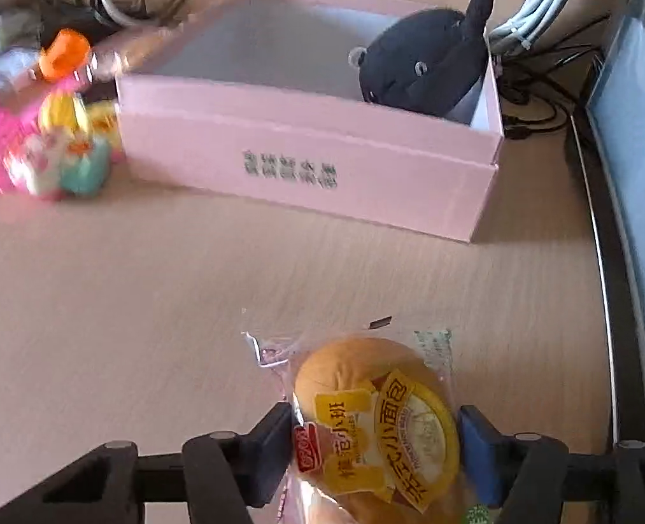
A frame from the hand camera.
<question>Guess how far the dark plush toy seen at (418,63) is from the lens.</question>
<answer>Approximately 22.9 cm.</answer>
<question>Who's farther from the camera here, the spot at (52,388) or the spot at (396,89)?</question>
<answer>The spot at (396,89).</answer>
<question>depth of the pink box seen at (302,159)</question>
<answer>Approximately 23.4 cm.</answer>
<question>Guess how far the spot at (164,272) is from the lens.</question>
<answer>Approximately 22.3 cm.</answer>
<question>depth check: the spot at (89,332) beyond the wrapped bread bun seen at (373,433)? Yes or no?</question>
<answer>Yes.</answer>
<question>which of the spot at (286,83) and the spot at (181,253) does the camera see from farther away</question>
<answer>The spot at (286,83).</answer>
<question>How far does the spot at (404,191) lie from the point of view of this shot?</question>
<answer>Approximately 23.5 cm.</answer>
